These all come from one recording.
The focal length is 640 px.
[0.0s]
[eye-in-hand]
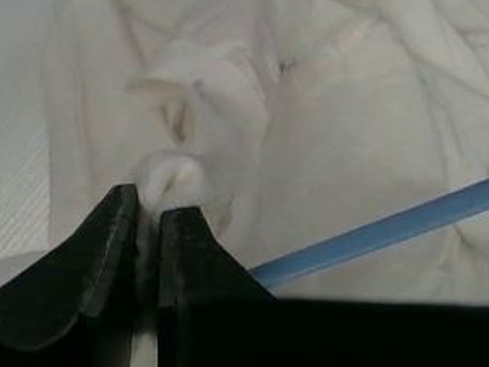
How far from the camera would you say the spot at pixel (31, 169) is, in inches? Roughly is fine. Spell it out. seventeen inches
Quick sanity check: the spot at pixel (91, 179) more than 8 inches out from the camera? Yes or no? yes
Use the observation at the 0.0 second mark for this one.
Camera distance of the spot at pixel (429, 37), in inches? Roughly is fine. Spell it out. sixteen inches
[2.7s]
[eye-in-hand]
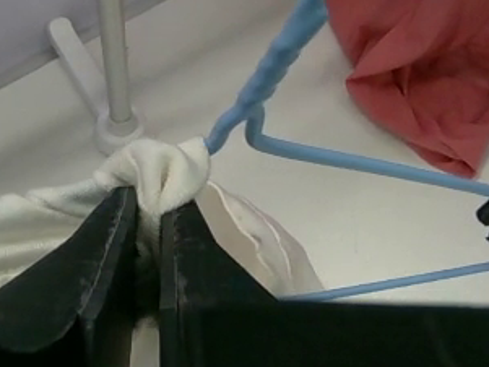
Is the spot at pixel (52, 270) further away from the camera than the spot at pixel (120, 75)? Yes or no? no
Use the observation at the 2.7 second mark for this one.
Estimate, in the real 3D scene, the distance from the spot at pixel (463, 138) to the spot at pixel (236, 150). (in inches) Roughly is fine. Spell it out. ten inches
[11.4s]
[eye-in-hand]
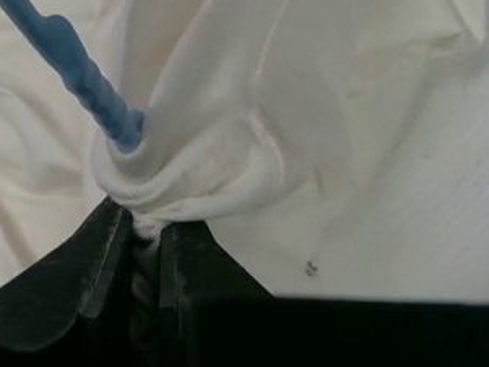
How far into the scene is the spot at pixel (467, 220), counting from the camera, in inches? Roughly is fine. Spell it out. thirteen inches
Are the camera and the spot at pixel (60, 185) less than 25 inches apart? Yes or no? yes
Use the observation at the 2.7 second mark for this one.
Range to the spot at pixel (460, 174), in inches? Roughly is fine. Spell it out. twenty-nine inches
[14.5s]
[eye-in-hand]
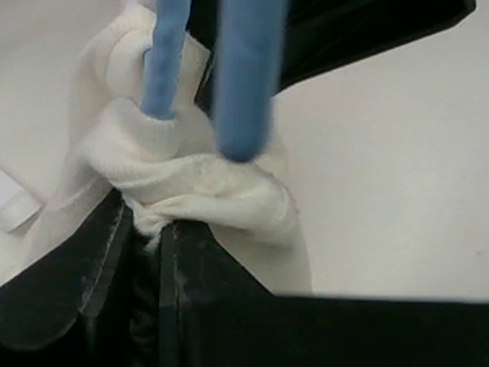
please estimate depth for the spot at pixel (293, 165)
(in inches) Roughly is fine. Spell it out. twenty inches
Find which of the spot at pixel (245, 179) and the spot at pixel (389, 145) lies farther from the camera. the spot at pixel (389, 145)
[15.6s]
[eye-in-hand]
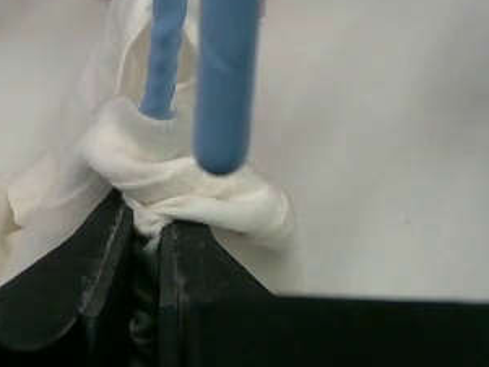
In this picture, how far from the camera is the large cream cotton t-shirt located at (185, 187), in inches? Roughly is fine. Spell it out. five inches
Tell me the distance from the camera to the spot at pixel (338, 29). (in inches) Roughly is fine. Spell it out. twenty-three inches
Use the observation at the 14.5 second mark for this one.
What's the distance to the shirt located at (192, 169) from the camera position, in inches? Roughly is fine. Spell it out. five inches
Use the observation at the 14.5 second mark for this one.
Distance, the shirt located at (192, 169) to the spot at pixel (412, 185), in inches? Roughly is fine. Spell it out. fifteen inches
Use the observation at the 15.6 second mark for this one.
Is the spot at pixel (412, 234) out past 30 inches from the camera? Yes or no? no
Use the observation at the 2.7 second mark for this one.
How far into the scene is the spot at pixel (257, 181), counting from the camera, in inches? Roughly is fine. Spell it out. twenty-eight inches
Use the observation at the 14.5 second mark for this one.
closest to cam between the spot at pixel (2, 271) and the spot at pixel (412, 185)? the spot at pixel (2, 271)
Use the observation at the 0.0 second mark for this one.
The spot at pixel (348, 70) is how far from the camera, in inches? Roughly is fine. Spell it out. thirteen inches
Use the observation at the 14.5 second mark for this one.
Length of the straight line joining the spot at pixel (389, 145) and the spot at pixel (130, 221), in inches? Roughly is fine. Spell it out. seventeen inches
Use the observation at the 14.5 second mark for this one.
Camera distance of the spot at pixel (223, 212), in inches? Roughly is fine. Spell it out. five inches
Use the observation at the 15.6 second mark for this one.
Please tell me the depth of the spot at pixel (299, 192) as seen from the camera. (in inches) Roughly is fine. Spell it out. nineteen inches
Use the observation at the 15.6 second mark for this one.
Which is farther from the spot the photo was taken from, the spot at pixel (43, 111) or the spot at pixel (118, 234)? the spot at pixel (43, 111)
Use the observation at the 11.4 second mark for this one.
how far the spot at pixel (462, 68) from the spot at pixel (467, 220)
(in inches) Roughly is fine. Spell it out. three inches
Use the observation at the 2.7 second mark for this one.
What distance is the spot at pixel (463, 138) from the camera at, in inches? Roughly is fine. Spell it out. twenty-nine inches
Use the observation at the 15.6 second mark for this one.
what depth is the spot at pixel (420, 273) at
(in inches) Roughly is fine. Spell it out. eighteen inches
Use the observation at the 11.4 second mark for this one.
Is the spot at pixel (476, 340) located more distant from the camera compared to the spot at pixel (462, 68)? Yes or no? no
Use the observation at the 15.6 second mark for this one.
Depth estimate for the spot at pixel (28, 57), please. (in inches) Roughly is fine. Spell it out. twenty-one inches
